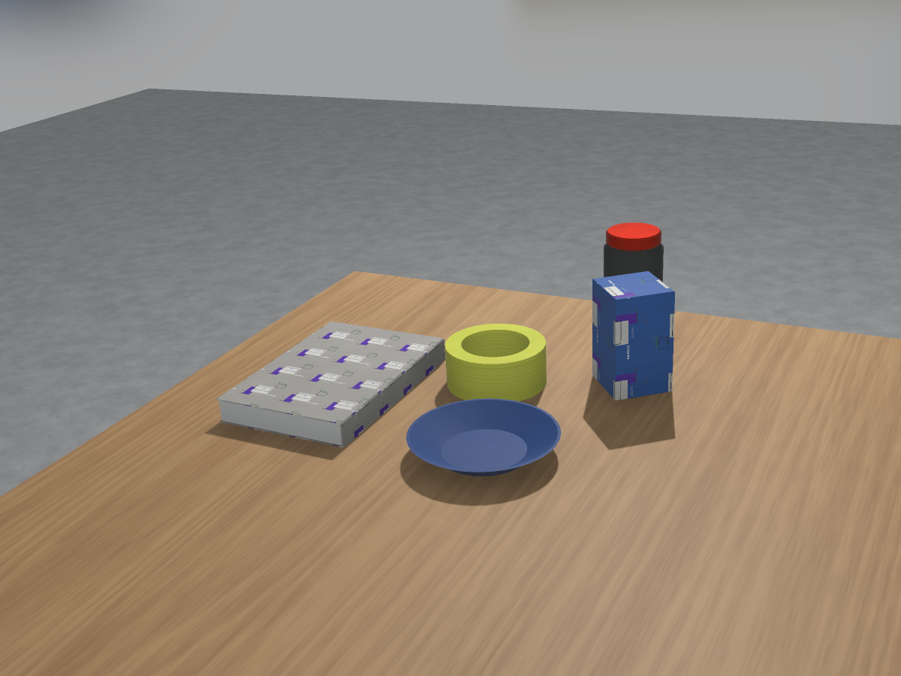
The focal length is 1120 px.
I want to know how far the box near 633,335 is from pixel 550,362. Answer: Just about 14.9 centimetres.
Give an estimate of the distance between pixel 302,417 and pixel 453,134. Answer: 455.9 centimetres
I'm wondering how far the book near 332,383 is from the plate near 483,436. Answer: Around 18.6 centimetres.
What's the distance from my viewpoint to the box near 633,335? Answer: Depth: 117.8 centimetres.
How far are pixel 839,535 and pixel 631,390 from each other? Answer: Straight line: 30.6 centimetres.
